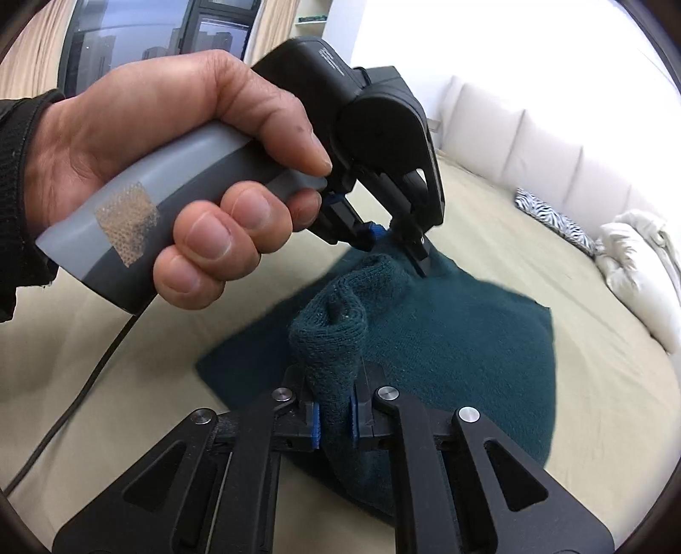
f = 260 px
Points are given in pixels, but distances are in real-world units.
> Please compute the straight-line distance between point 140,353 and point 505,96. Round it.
1.83 m
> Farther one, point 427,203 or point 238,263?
point 427,203
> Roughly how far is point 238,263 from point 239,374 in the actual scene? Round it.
0.09 m
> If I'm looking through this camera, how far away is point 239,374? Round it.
0.15 m
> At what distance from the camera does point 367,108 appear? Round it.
0.12 m
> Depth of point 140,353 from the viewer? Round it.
0.13 m
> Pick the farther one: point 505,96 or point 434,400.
point 505,96
